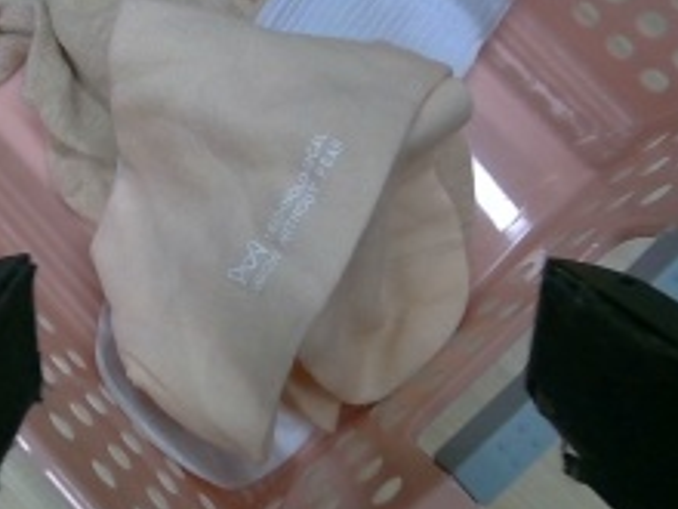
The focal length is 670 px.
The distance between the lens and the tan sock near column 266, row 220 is 16.5 centimetres.
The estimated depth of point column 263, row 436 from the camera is 16.4 centimetres.
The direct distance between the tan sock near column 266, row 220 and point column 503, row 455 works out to 7.5 centimetres.
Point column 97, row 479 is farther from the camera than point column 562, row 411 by 5.0 centimetres.
